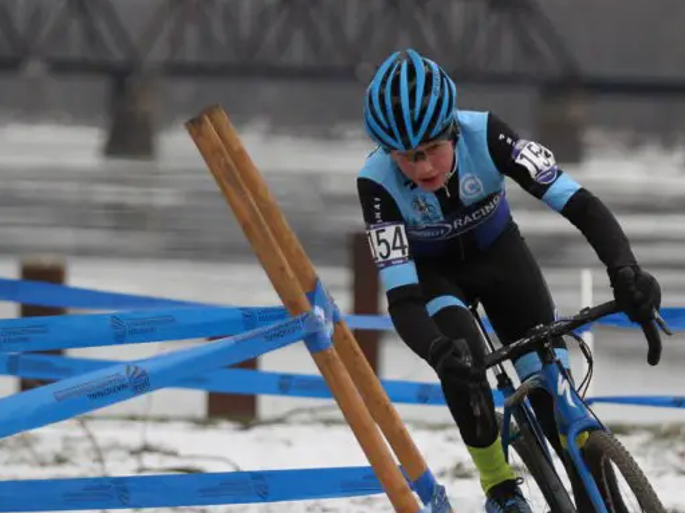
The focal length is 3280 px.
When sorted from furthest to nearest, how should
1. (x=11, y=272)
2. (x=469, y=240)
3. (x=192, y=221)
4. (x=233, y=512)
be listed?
(x=192, y=221), (x=11, y=272), (x=233, y=512), (x=469, y=240)

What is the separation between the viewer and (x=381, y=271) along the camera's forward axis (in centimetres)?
994

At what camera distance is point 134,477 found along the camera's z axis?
10.3 meters

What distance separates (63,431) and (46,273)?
6.49 feet

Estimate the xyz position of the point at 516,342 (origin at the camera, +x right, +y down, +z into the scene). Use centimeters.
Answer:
(50, 24, 936)

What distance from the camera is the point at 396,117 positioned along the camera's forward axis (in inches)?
368

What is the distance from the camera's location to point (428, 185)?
31.8ft

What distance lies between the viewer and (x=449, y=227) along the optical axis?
10333mm

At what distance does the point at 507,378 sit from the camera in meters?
10.1

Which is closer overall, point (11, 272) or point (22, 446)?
point (22, 446)

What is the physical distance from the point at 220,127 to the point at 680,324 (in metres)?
4.22

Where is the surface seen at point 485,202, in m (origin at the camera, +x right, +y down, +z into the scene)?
(0.45, -0.17, 10.34)

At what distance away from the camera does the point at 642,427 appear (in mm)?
17943

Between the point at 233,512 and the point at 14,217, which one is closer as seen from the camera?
the point at 233,512

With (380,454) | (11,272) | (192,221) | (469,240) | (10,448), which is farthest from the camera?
(192,221)

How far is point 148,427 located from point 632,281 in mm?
9162

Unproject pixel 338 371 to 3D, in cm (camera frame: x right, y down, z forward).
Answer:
(-1, 30, 867)

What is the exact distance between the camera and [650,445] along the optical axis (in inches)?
658

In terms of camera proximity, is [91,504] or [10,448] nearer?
[91,504]

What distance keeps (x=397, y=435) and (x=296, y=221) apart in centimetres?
6659

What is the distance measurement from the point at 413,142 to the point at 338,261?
41.7 meters

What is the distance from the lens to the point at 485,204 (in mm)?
10340

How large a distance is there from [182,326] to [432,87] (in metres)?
1.02
